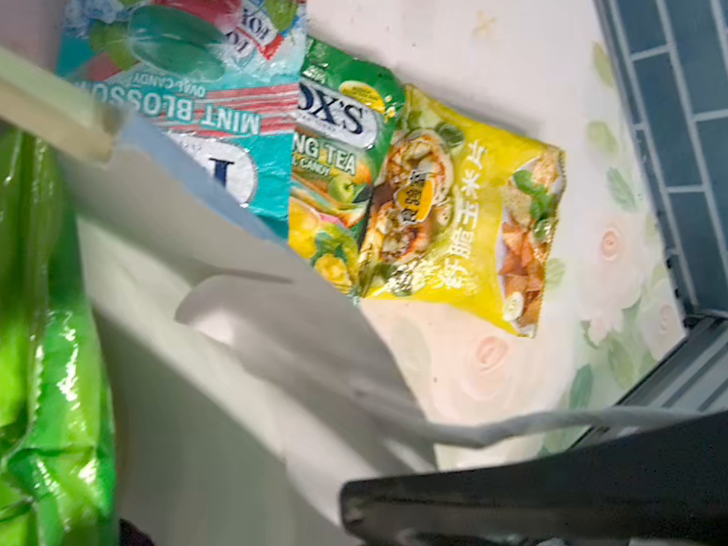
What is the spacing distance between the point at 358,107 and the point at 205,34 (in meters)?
0.111

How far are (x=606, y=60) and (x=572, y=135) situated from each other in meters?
0.071

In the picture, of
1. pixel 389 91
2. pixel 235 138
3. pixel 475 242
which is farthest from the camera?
pixel 475 242

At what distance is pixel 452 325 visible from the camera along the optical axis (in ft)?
1.477

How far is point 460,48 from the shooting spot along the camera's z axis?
431 millimetres

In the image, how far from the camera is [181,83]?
0.278 m

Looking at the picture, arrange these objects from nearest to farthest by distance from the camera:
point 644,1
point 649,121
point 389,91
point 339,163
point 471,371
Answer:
point 339,163 < point 389,91 < point 471,371 < point 644,1 < point 649,121

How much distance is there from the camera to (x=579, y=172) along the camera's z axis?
1.679 feet

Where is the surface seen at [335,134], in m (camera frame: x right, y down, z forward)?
(-0.019, -0.077, 0.350)

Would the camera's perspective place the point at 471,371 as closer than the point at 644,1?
Yes

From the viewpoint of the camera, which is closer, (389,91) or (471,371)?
(389,91)

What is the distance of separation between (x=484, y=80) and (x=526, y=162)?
0.066 metres

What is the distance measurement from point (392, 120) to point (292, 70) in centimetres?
9.4

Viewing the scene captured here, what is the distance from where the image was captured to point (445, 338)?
44.7 cm

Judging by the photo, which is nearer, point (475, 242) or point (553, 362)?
point (475, 242)

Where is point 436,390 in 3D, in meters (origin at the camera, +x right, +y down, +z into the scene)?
(0.047, 0.078, 0.446)

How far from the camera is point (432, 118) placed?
391 millimetres

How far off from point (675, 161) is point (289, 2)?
44.9 centimetres

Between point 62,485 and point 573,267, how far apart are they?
454 millimetres

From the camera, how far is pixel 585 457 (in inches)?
4.16

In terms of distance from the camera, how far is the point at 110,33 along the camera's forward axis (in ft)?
0.876

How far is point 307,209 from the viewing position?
0.341 metres

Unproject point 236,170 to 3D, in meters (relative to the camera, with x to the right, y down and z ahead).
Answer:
(-0.067, -0.049, 0.298)
